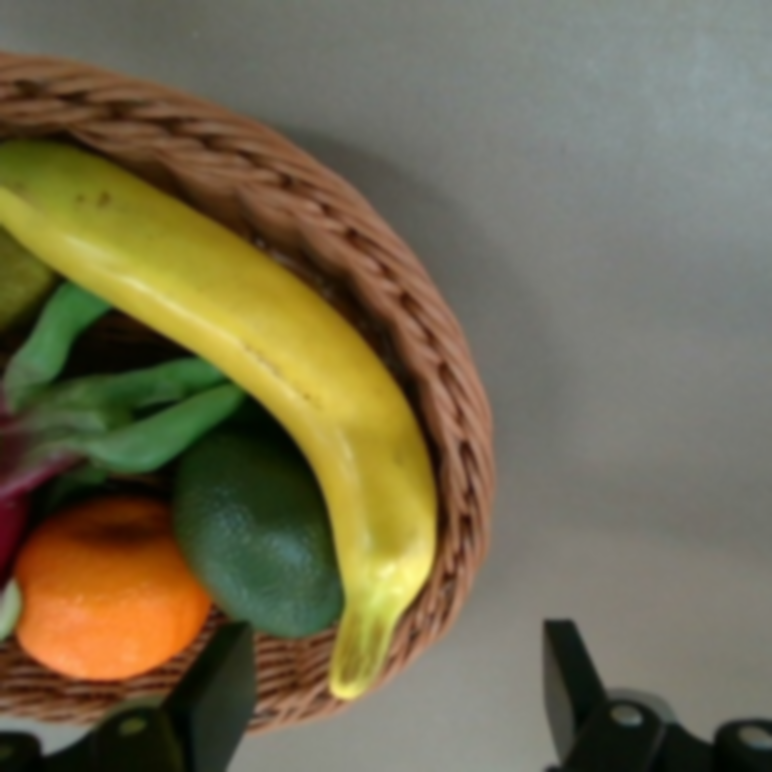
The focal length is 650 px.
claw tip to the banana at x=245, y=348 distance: 9.9 cm
